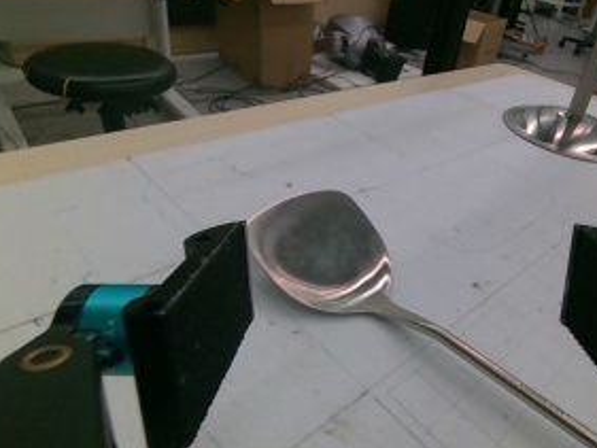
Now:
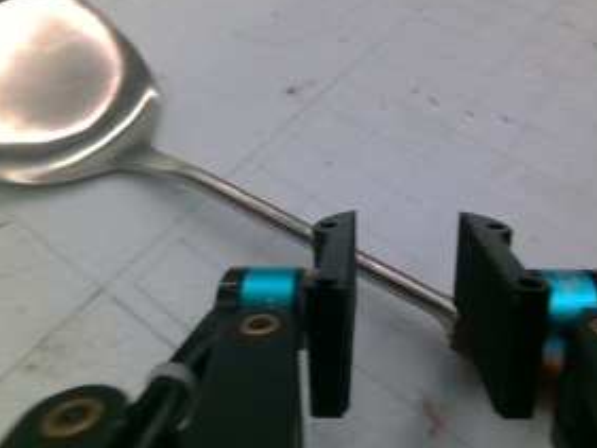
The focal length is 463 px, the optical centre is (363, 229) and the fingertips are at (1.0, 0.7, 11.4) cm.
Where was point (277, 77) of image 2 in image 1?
[464, 273]
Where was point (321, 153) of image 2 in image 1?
[502, 333]
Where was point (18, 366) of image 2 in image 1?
[320, 429]
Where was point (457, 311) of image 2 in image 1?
out of view
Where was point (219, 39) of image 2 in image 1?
[422, 238]
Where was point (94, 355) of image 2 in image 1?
[368, 434]
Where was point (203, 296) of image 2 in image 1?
[436, 412]
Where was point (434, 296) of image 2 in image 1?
out of view
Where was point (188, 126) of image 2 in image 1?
[410, 293]
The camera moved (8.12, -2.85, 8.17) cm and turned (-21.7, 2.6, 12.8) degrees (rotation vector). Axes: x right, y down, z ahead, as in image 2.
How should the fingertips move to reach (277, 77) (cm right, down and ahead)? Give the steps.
Same point in image 1: (464, 273)
Lens distortion: small
Without the rotation = (464, 273) rotated by (21.7, -2.6, -12.8) degrees = (433, 73)
Disparity in x = 433 - 277 = 156 px
Pixels from centre = 433 - 363 = 70 px
Depth = (focal length * move right - pixels from centre * move ahead) / disparity = (463 * 8.12 - 70 * 8.17) / 156 = (3759.56 - 571.9) / 156 = 3187.66 / 156 = 20.4 cm
Right of the camera = (x - centre x) * depth / focal length = (277 - 363) * 20.4 / 463 = -3.8 cm
Down from the camera = (y - centre y) * depth / focal length = (77 - 229) * 20.4 / 463 = -6.7 cm
Offset = (right, down, depth) - fingertips = (-3.8, -6.7, 20.4) - (1.0, 0.7, 11.4) = (-4.8, -7.4, 9.0) cm
Between the fingers? no
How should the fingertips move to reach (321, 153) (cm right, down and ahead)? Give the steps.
Same point in image 1: (502, 333)
Lens distortion: small
Without the rotation = (502, 333) rotated by (21.7, -2.6, -12.8) degrees = (479, 126)
Disparity in x = 479 - 321 = 158 px
Pixels from centre = 479 - 363 = 116 px
Depth = (focal length * move right - pixels from centre * move ahead) / disparity = (463 * 8.12 - 116 * 8.17) / 158 = (3759.56 - 947.72) / 158 = 2811.84 / 158 = 17.8 cm
Right of the camera = (x - centre x) * depth / focal length = (321 - 363) * 17.8 / 463 = -1.6 cm
Down from the camera = (y - centre y) * depth / focal length = (153 - 229) * 17.8 / 463 = -2.9 cm
Offset = (right, down, depth) - fingertips = (-1.6, -2.9, 17.8) - (1.0, 0.7, 11.4) = (-2.6, -3.6, 6.4) cm
Between the fingers? no
